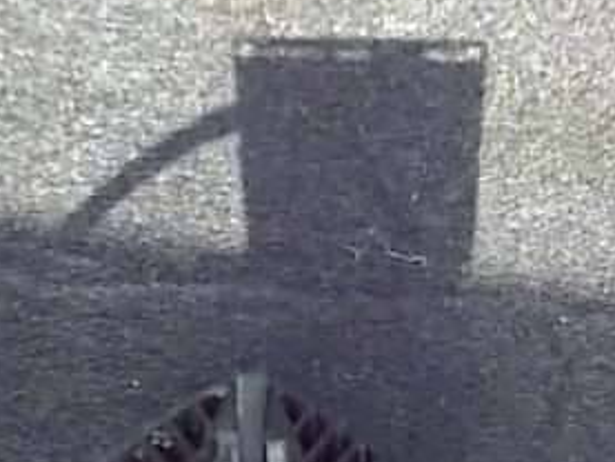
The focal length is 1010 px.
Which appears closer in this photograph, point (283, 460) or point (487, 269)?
point (283, 460)

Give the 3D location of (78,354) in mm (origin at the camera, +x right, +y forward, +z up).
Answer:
(-40, 179, -22)

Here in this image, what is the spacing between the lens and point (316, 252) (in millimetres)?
170

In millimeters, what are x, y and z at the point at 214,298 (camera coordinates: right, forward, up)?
(-16, 174, -12)

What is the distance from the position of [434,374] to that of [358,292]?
0.023 metres

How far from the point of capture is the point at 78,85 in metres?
0.156

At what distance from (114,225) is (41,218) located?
1.2 centimetres

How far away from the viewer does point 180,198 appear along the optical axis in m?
0.165

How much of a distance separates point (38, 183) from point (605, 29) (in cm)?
9.2

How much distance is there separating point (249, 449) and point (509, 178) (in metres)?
0.067

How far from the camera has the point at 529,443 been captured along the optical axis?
0.192m

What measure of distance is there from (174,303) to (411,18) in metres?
0.063

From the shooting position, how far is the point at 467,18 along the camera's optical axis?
0.498ft

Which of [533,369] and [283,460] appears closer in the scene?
[283,460]

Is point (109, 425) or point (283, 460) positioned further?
point (109, 425)

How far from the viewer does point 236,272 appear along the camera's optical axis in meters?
0.171

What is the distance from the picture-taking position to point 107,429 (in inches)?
7.33

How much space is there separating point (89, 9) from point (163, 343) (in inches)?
2.32

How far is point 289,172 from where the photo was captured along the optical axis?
0.163 metres

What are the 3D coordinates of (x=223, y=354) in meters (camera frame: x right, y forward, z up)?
(-0.015, 0.179, -0.022)

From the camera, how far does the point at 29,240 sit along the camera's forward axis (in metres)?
0.168
